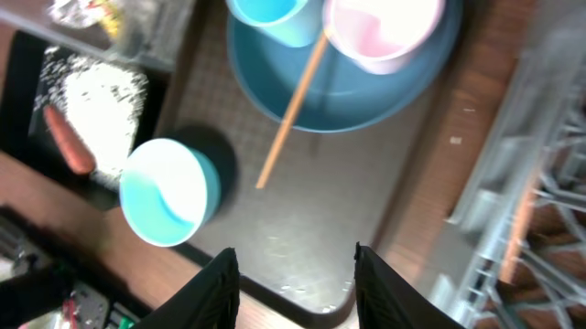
Q: If this picture were rotated 180 degrees, would the cup end up to the left or right of the carrot?
A: left
Q: Pulled directly away from the camera, would the cup lead the way ahead of the carrot?
A: no
Q: Which edge of the photo, right or left, is the carrot farther from?
A: right
Q: Which way should the pale blue bowl @ (161, 227) slide to reach the nearer side edge of the photo, left or right?
A: left
Q: Were the photo printed and hung upside down on a wall, which of the cup or the carrot would be seen nearer the ceiling?
A: the carrot
